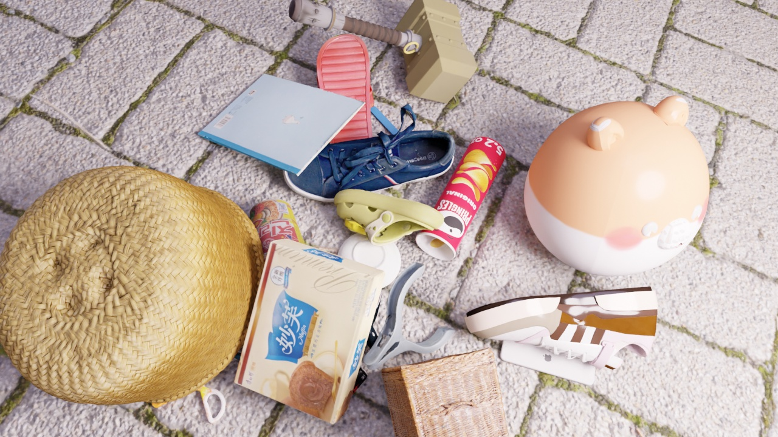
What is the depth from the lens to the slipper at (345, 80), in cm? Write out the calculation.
Edge pixels: (339, 35), (350, 141)
Physical span across the view ≈ 19.4 cm
Apparent span = √((350 − 339)² + (141 − 35)²) = 107 px
Focal length ≈ 560 px
Depth = focal length × physical span ÷ apparent span = 560 × 19.4 ÷ 107 = 101.5 cm
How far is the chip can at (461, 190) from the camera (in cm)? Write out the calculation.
Edge pixels: (492, 138), (432, 257)
Physical span across the view ≈ 22.4 cm
Apparent span = √((492 − 432)² + (257 − 138)²) = 133 px
Depth = focal length × physical span ÷ apparent span = 560 × 22.4 ÷ 133 = 94.3 cm
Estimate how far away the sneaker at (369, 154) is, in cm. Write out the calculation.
Edge pixels: (309, 198), (443, 131)
Physical span across the view ≈ 24.4 cm
Apparent span = √((443 − 309)² + (198 − 131)²) = 150 px
Depth = focal length × physical span ÷ apparent span = 560 × 24.4 ÷ 150 = 91.1 cm
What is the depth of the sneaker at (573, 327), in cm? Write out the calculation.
Edge pixels: (467, 329), (657, 312)
Physical span across the view ≈ 28.6 cm
Apparent span = √((657 − 467)² + (329 − 312)²) = 191 px
Depth = focal length × physical span ÷ apparent span = 560 × 28.6 ÷ 191 = 83.9 cm
